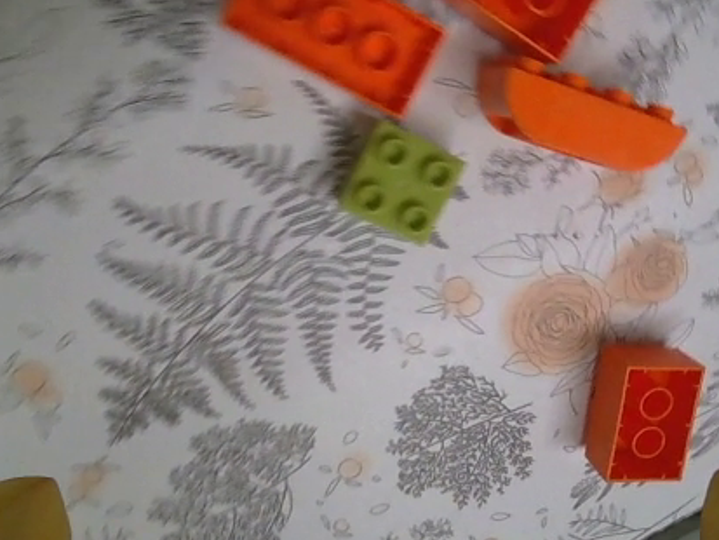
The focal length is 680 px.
side shift to align with the orange brick near x=646, y=394:
10 centimetres right
tool tip to the lime green studded plastic brick near x=403, y=183:
14 centimetres
TCP advance needed to reach the orange brick near x=646, y=394:
13 centimetres
